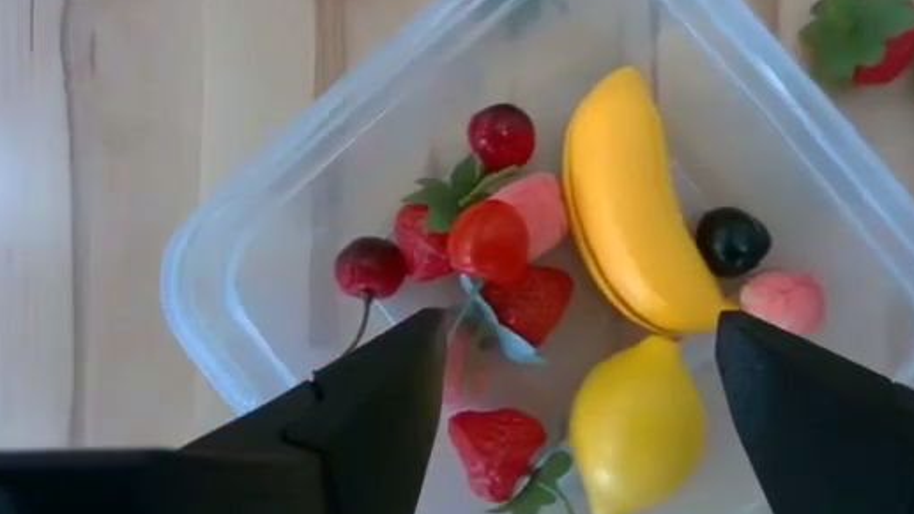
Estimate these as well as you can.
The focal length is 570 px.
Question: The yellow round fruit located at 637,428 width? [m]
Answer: ~0.044 m.

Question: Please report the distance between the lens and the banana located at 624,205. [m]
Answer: ~0.182 m.

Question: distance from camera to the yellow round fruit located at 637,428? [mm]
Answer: ~174 mm.

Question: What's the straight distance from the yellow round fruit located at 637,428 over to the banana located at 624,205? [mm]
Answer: ~69 mm.

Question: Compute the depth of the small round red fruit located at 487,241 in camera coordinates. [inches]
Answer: ~7.0 in.

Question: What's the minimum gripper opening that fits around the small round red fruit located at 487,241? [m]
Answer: ~0.026 m.

